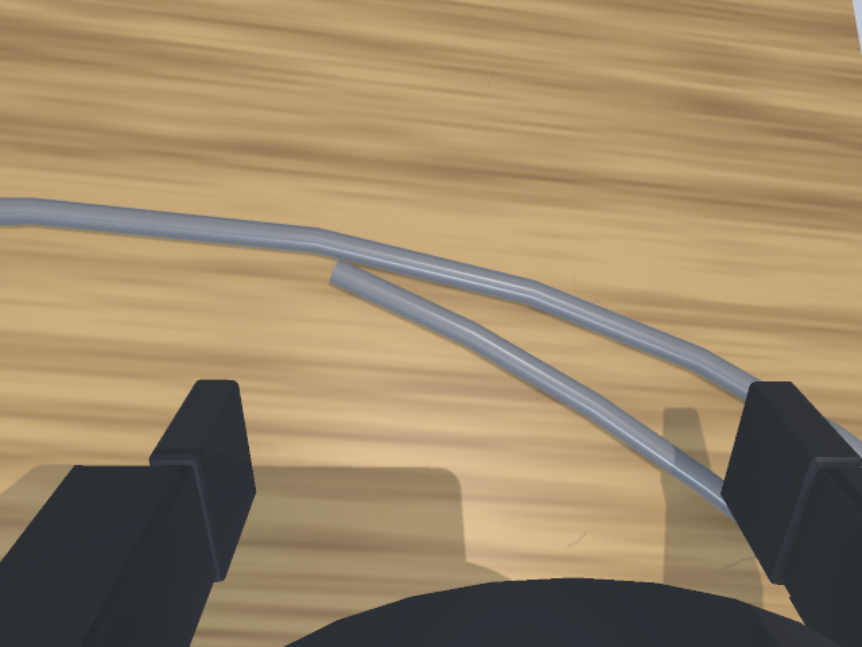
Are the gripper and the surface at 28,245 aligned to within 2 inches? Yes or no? No.
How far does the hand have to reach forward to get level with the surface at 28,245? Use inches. 1.2 inches.
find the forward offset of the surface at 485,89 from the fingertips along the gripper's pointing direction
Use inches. 2.8 inches.
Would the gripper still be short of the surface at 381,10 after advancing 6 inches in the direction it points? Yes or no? No.
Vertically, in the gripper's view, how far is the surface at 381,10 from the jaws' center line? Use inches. 2.7 inches up.
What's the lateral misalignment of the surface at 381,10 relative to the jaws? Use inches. 0.9 inches to the left.
